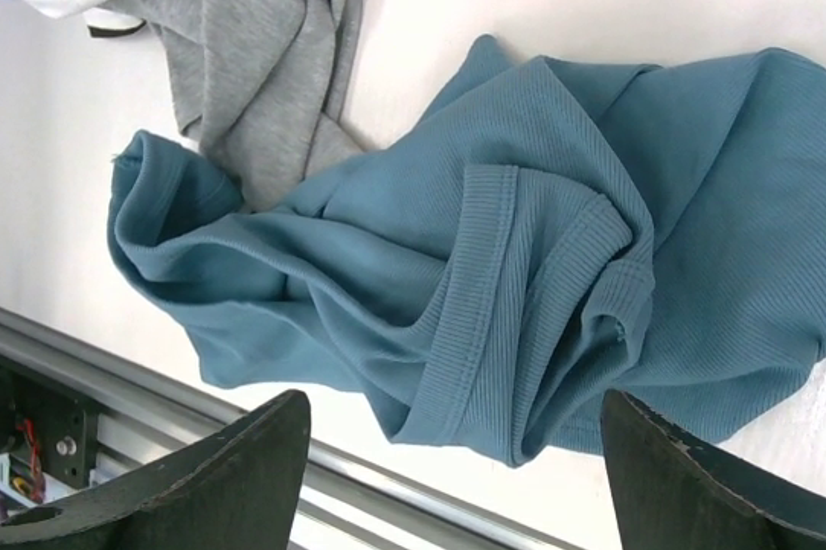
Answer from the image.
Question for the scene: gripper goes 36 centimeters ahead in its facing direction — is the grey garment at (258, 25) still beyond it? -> no
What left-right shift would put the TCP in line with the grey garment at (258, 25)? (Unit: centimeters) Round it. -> left by 9 centimeters
